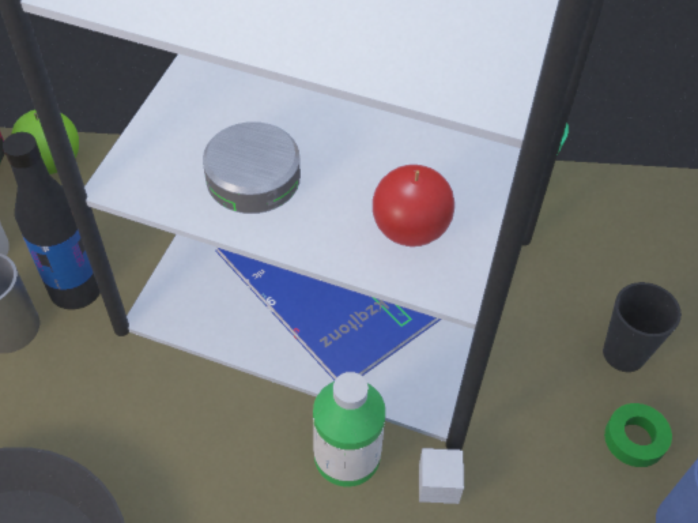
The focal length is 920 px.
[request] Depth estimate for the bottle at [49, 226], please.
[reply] Approx. 89.7 centimetres.
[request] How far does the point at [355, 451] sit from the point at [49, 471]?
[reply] Approx. 29.6 centimetres.
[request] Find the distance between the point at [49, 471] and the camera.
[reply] Approx. 86.8 centimetres.
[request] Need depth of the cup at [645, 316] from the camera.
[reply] Approx. 96.9 centimetres.
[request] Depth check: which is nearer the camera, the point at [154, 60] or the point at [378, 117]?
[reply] The point at [378, 117].
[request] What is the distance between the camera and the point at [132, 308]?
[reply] Approx. 100.3 centimetres.
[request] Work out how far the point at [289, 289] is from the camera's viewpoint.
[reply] Approx. 100.6 centimetres.
